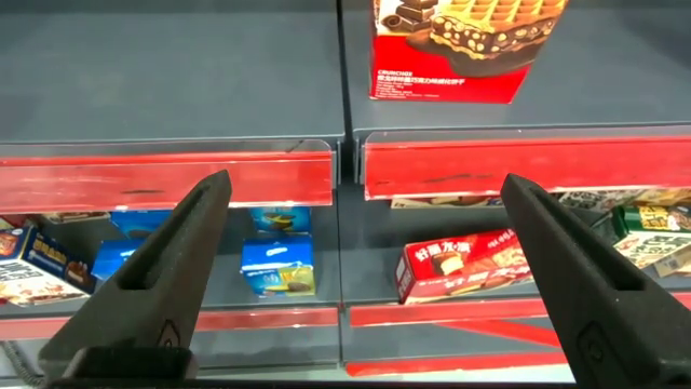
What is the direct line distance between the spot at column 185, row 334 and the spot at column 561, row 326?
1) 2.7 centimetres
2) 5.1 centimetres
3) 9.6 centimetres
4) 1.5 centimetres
3)
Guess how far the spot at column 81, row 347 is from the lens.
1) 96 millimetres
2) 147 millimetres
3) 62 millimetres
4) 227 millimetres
3)
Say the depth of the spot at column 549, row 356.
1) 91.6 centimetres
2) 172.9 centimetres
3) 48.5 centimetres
1)
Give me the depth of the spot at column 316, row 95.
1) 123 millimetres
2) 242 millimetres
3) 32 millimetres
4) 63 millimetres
2)
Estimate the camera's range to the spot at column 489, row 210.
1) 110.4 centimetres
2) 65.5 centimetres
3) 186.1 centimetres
2)
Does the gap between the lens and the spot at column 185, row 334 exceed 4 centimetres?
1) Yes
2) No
1)
